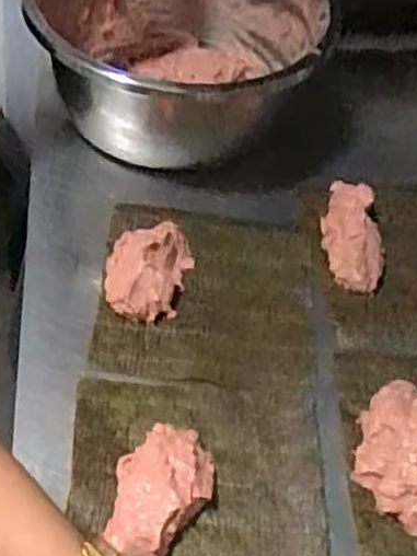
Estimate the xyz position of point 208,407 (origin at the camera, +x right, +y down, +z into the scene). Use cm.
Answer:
(0.0, 10.5, 59.5)

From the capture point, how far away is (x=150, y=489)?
0.497 metres

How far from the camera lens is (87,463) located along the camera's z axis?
52.9 centimetres

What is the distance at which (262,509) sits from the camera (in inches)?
21.18

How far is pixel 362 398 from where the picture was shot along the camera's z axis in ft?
2.002

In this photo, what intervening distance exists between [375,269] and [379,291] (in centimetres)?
2.1

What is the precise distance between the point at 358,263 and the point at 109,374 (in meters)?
0.251

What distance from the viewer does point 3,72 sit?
1.705m

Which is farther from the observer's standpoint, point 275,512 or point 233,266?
point 233,266

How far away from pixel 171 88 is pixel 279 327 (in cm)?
22.5

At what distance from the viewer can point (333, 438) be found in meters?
0.583

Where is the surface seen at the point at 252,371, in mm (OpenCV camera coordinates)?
(37, 80, 631)

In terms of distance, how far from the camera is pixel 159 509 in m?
0.487

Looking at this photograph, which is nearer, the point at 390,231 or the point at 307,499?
the point at 307,499

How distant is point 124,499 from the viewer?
1.637 ft

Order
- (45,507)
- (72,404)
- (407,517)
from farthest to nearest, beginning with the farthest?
(72,404), (407,517), (45,507)

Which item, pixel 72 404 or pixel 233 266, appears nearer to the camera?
pixel 72 404

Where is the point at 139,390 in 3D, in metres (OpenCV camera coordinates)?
(-0.056, 0.091, 0.595)

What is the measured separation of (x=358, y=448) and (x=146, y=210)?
299 mm

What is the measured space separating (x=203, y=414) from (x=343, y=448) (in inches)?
4.38

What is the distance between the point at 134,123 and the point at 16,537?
1.541 ft

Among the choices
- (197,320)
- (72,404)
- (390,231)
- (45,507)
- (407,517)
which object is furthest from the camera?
(390,231)

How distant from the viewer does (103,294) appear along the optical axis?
0.647 meters
